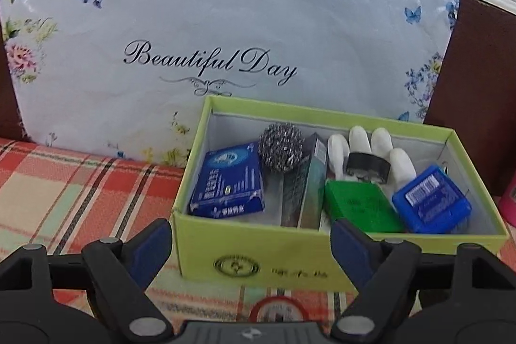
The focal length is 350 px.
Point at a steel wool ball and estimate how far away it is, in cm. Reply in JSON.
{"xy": [280, 146], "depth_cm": 31.9}
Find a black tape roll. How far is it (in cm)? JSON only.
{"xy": [366, 166], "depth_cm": 34.1}
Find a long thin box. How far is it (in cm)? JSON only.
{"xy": [303, 191], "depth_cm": 30.0}
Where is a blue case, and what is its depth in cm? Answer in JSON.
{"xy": [431, 198], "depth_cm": 27.1}
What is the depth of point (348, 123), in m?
0.36
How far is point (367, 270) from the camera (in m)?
0.10
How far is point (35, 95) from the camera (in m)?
0.37
